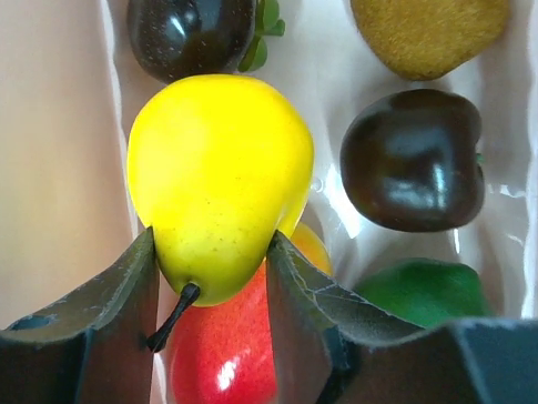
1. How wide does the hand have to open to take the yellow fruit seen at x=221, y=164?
Around 63 mm across.
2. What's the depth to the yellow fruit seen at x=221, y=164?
129 mm.
